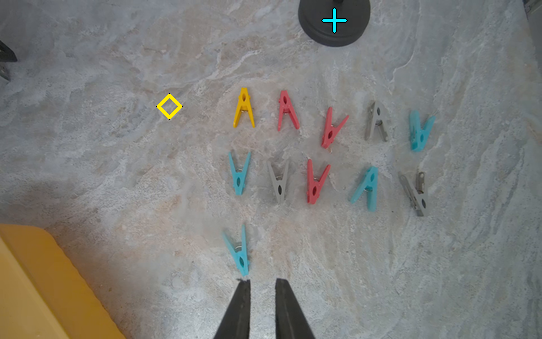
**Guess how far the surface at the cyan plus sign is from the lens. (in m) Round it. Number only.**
0.29

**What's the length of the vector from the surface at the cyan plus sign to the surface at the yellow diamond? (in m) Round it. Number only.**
0.28

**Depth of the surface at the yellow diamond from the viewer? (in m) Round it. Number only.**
0.28

